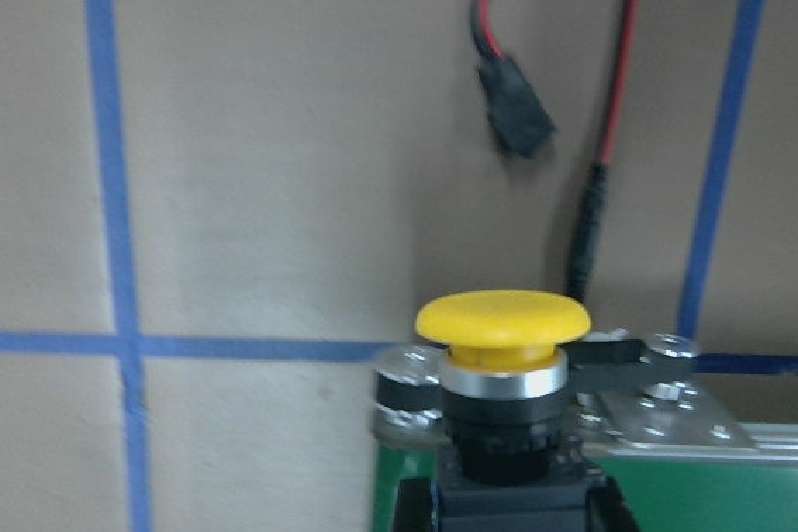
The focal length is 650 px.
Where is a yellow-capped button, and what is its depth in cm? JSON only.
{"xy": [498, 331], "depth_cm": 14.6}
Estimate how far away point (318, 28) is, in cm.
24.2
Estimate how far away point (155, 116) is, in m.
0.247
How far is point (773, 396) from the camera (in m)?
0.304
